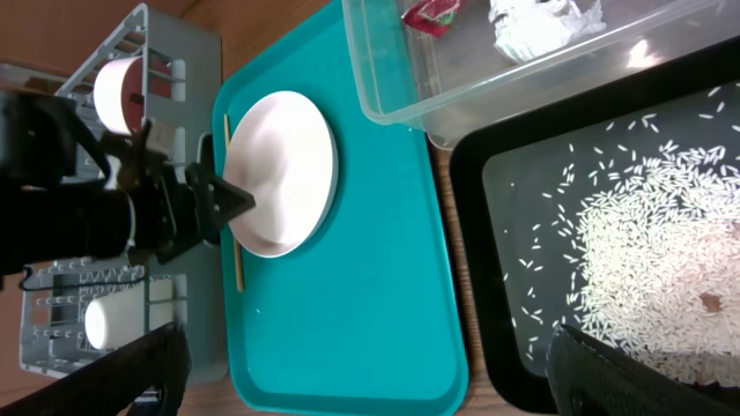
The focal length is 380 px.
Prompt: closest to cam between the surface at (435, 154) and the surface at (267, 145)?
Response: the surface at (435, 154)

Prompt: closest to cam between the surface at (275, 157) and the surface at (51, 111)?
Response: the surface at (51, 111)

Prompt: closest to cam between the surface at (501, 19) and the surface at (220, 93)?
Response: the surface at (501, 19)

